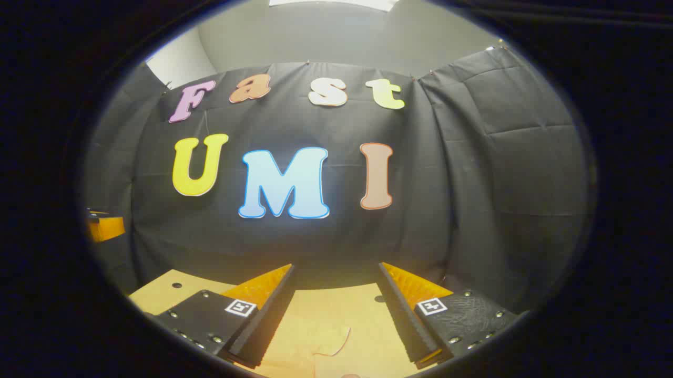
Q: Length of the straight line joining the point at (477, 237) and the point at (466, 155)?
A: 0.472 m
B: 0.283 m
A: A
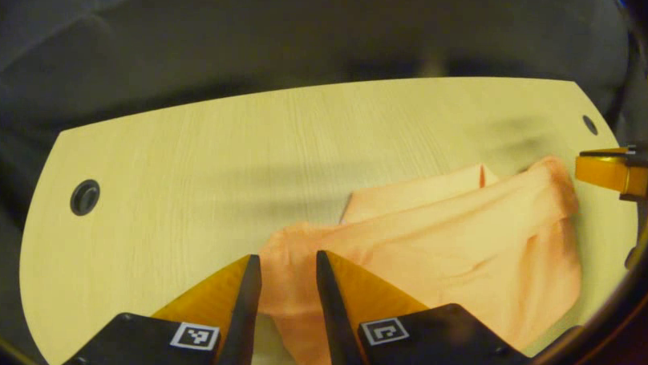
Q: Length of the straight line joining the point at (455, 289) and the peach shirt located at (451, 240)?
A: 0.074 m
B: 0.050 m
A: B
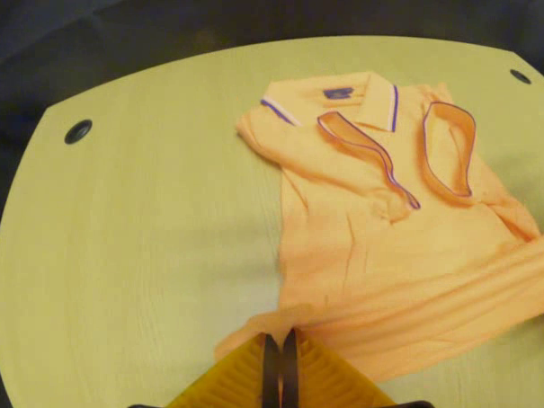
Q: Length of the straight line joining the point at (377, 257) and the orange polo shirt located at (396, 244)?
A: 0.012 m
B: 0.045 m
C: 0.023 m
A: C
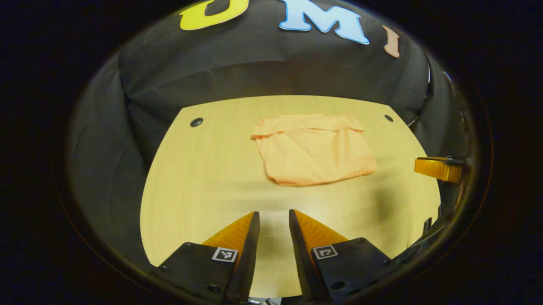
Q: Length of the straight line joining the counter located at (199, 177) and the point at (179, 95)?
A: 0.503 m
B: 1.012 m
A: A
